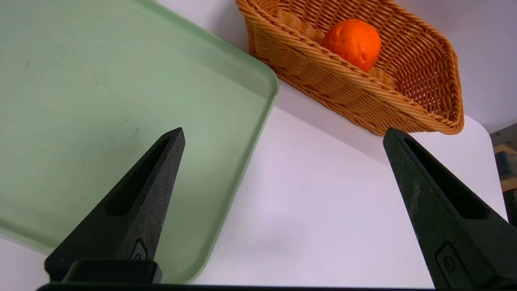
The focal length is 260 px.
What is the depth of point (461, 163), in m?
0.407
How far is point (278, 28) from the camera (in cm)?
25.1
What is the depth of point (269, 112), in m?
0.302
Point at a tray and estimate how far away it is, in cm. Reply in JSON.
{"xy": [117, 74], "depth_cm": 26.4}
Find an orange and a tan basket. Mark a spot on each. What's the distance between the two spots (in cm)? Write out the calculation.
Orange: at (350, 39), depth ≈ 30.6 cm
Tan basket: at (402, 96), depth ≈ 27.4 cm
Gap across the image ≈ 8.5 cm
Depth gap = 30.6 - 27.4 = 3.2 cm
Straight-line distance = √(gap across the image² + depth gap²) = √(8.5² + 3.2²) = 9.1 cm
